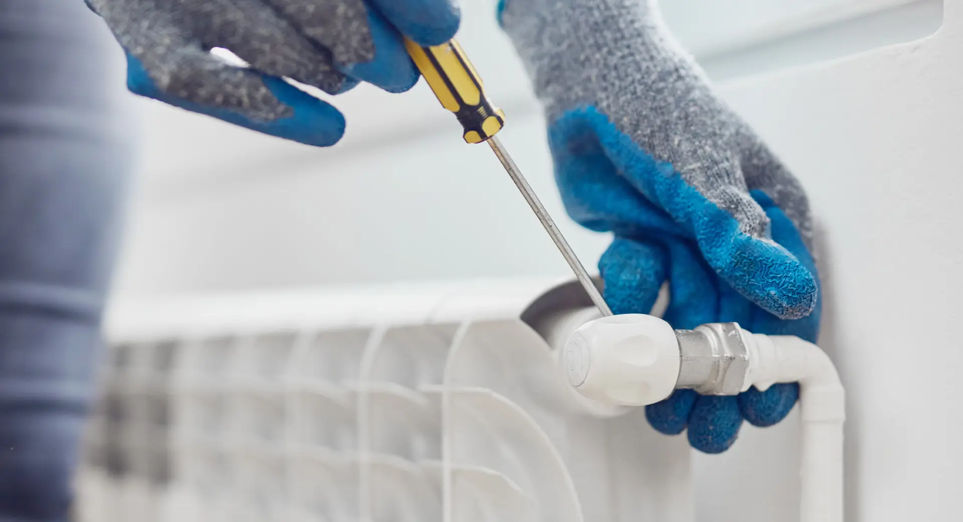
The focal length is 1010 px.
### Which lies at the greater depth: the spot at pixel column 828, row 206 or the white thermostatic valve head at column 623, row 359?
The spot at pixel column 828, row 206, by depth.

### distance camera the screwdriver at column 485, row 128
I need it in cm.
The depth is 45.4cm.

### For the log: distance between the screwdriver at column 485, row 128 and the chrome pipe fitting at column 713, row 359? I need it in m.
I'd say 0.144m.

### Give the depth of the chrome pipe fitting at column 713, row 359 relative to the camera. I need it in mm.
Close to 442mm.

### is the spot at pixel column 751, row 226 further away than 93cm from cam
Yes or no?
no

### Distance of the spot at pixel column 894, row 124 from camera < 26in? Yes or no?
yes

